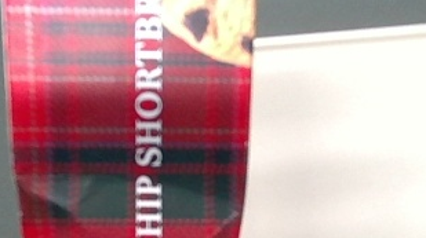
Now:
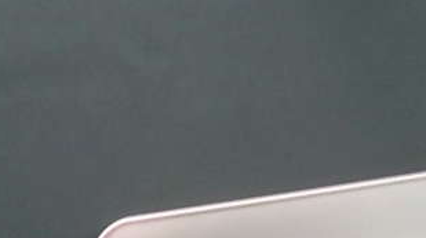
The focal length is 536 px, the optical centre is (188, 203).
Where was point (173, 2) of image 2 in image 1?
out of view
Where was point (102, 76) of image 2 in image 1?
out of view
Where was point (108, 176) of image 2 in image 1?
hidden
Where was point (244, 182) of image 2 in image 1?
hidden
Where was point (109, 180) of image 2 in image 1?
hidden
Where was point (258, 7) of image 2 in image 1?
out of view
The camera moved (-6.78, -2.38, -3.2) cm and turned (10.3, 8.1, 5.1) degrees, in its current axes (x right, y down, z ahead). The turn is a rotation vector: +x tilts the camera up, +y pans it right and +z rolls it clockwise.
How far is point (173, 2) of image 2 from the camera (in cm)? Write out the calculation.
In image 1: out of view, so can't triangulate
Estimated depth: about 38.0 cm
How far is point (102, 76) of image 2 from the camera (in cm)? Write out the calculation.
In image 1: out of view, so can't triangulate
Estimated depth: about 38.6 cm
